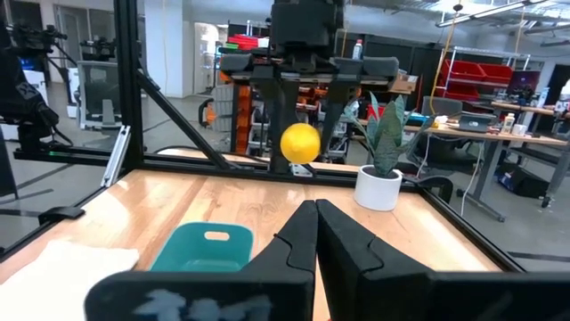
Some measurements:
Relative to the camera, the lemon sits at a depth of 288 mm.
